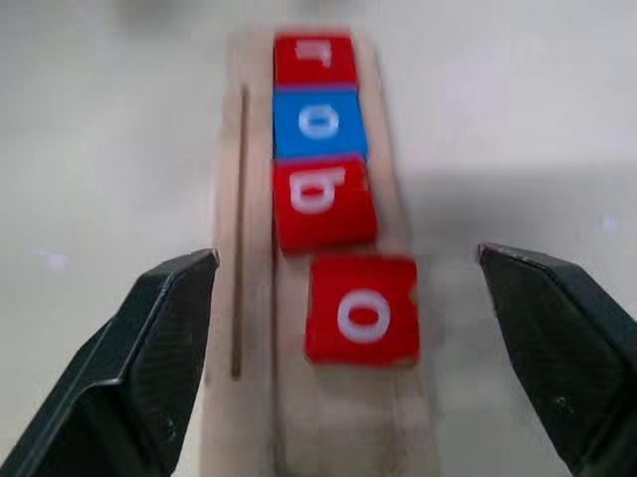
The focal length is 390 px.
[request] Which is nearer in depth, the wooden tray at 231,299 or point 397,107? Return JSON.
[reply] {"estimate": "wooden tray at 231,299"}
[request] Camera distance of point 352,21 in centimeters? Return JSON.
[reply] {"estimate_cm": 17.0}
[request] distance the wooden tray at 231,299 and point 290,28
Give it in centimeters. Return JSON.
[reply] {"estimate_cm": 11.6}
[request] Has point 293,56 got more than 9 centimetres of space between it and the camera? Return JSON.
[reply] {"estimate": true}
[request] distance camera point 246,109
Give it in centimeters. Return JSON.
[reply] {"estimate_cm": 14.5}
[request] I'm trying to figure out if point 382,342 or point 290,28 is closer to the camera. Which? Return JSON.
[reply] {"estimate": "point 382,342"}
